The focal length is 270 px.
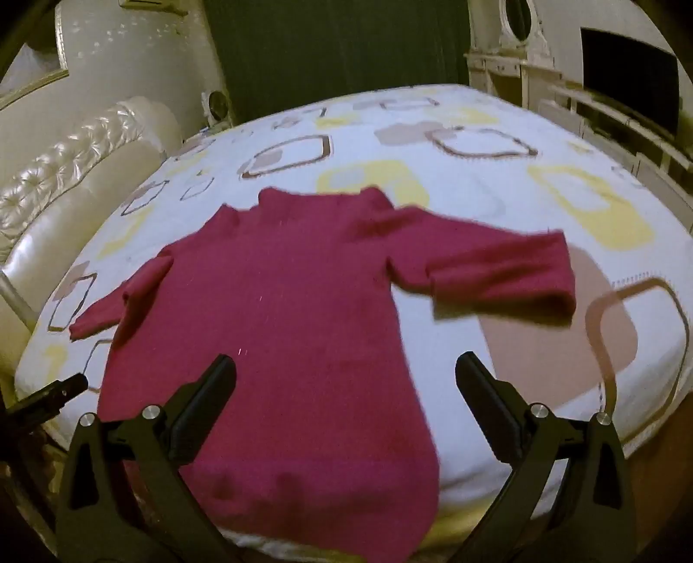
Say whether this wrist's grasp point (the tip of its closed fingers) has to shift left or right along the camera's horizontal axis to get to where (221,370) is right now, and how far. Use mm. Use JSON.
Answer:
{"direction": "left", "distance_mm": 51}

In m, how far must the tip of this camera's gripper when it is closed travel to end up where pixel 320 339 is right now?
0.097

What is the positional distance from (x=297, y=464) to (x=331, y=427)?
0.038 m

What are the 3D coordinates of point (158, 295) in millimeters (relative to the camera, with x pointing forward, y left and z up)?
(319, 276, -24)

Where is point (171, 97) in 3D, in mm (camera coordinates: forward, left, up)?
(1503, 1503, 1559)

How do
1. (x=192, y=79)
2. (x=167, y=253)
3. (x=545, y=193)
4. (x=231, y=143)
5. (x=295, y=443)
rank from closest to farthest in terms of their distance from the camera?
1. (x=295, y=443)
2. (x=545, y=193)
3. (x=167, y=253)
4. (x=231, y=143)
5. (x=192, y=79)

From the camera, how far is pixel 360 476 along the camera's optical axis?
0.452ft

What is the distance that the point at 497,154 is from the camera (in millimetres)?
425

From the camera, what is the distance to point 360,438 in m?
0.157

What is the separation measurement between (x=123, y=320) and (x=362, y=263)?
13.36 inches

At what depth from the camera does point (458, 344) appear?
0.202 metres

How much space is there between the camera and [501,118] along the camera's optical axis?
60.3cm

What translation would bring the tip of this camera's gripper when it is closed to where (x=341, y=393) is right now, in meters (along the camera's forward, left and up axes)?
(0.055, 0.005, -0.048)

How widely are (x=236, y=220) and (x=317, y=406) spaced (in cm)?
32.2

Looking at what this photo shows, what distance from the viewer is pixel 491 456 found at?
132 millimetres

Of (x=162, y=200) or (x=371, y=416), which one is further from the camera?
(x=162, y=200)

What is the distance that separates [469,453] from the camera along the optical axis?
0.139 metres

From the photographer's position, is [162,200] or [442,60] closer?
[162,200]

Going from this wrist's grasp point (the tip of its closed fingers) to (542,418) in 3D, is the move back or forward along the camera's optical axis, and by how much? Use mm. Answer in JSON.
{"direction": "back", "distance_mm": 73}

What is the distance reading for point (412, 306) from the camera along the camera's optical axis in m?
0.240

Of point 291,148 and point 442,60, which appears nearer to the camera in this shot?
point 291,148

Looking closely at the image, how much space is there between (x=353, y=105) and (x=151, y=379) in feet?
4.007

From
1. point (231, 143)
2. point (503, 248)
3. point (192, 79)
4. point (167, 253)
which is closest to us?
point (503, 248)

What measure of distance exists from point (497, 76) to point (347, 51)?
4.906 ft

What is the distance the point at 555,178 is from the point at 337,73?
268.4cm

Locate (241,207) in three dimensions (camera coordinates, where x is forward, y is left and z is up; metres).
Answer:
(0.468, 0.202, 0.136)

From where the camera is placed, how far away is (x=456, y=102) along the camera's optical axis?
80.5 cm
